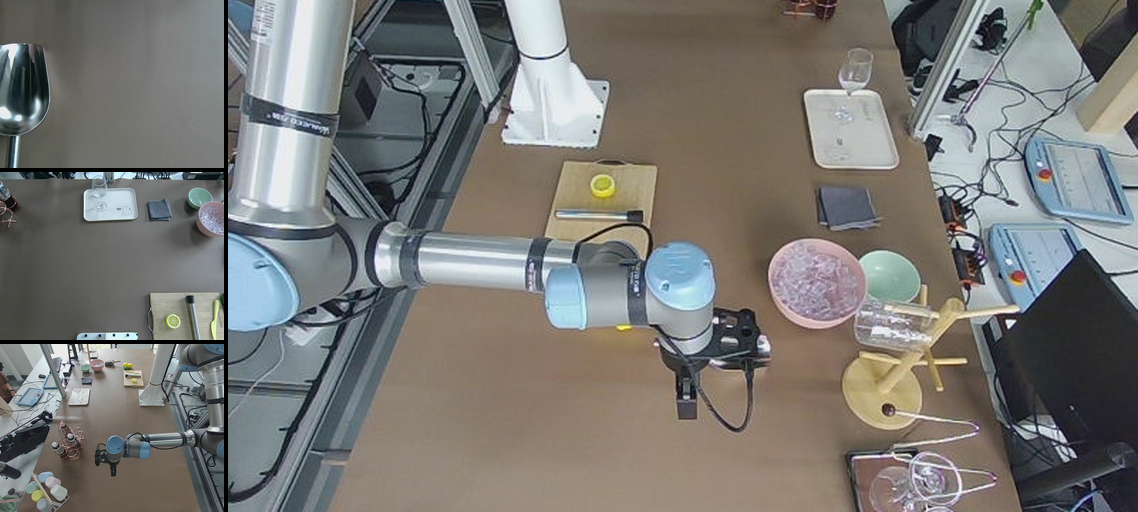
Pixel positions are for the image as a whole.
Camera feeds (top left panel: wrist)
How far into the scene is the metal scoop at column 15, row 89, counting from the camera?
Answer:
0.300 meters
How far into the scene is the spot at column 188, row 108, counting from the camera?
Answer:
0.340 meters
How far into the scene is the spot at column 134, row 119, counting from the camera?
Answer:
0.331 meters
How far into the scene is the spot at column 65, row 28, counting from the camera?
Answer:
0.333 meters
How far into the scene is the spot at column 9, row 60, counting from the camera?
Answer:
0.304 meters
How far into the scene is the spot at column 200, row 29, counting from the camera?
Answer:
0.352 meters
